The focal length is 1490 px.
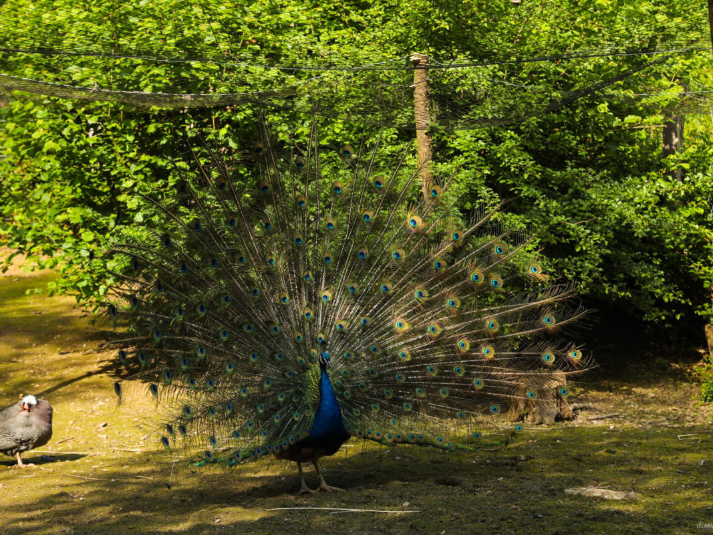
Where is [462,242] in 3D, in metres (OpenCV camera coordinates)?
(1.04, -0.25, 14.64)

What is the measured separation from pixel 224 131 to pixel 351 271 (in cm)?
716

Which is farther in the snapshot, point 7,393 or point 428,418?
point 7,393

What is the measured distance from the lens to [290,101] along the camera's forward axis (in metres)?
17.6

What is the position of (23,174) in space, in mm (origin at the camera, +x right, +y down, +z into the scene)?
(-6183, -1720, 27642)

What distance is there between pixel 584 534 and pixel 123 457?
803 cm

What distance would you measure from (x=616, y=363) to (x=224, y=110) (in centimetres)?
868

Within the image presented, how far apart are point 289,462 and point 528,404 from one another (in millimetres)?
2987

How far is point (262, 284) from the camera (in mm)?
14125

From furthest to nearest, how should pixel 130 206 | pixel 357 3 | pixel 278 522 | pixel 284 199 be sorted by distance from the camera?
pixel 357 3
pixel 130 206
pixel 284 199
pixel 278 522

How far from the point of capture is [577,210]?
21283 millimetres

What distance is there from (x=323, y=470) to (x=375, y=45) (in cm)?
679

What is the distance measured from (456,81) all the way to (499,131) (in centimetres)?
333

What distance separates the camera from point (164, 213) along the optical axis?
47.0ft

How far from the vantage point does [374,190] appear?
15049mm

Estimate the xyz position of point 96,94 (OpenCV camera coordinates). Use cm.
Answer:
(-268, -178, 1535)

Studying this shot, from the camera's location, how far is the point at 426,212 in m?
14.8

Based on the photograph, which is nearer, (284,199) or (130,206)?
(284,199)

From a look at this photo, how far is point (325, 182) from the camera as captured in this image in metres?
15.0

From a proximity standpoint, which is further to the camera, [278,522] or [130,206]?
[130,206]

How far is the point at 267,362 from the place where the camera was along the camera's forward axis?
1356 cm

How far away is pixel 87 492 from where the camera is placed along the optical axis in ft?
47.9

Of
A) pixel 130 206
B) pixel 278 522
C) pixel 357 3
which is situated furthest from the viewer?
pixel 357 3
